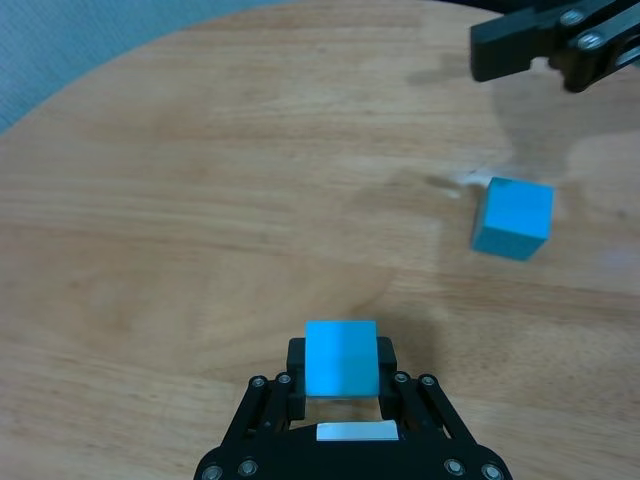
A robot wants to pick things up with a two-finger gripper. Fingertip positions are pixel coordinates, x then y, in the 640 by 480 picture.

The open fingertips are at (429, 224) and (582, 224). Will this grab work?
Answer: Yes

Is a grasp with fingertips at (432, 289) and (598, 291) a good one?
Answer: No

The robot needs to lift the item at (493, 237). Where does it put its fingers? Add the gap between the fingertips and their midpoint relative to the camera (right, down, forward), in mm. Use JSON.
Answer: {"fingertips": [[455, 216], [557, 236]], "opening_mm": 54, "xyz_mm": [105, -10, 216]}

